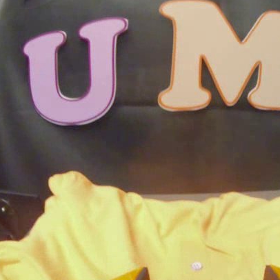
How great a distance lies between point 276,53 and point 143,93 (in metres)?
0.316

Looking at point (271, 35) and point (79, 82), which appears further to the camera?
point (79, 82)

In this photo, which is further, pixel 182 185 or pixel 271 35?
pixel 182 185

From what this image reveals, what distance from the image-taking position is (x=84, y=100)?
54.3 centimetres

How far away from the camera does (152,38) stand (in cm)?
45.8

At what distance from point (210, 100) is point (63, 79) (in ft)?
1.210

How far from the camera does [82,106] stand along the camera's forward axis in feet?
1.803

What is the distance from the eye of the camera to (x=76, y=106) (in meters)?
0.553

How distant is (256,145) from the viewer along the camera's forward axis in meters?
0.489

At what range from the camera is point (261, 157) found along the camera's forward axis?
19.55 inches

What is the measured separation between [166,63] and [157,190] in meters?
0.358

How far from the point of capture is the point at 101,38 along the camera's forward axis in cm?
47.8

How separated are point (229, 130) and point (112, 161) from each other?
296 mm

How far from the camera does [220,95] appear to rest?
1.534 feet

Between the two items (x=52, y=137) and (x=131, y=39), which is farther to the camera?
(x=52, y=137)

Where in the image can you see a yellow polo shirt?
[178, 245]

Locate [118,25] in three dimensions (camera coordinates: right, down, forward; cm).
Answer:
(-7.2, -30.1, 46.0)

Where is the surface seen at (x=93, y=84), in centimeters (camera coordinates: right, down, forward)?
(-11.8, -15.2, 52.4)
